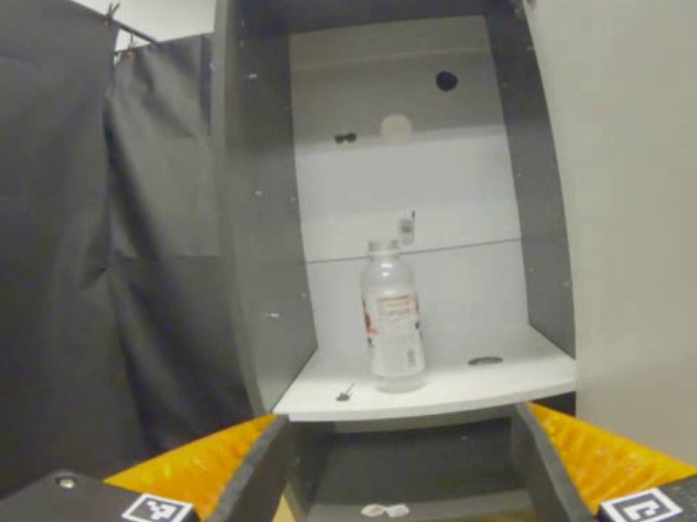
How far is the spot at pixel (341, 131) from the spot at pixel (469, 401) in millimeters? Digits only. 542
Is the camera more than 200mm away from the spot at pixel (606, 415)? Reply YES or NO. YES
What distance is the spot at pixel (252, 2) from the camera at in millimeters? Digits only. 505
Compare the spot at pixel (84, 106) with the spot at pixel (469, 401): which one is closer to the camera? spot at pixel (469, 401)
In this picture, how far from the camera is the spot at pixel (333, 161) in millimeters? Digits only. 746
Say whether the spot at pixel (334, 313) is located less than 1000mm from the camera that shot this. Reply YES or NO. YES
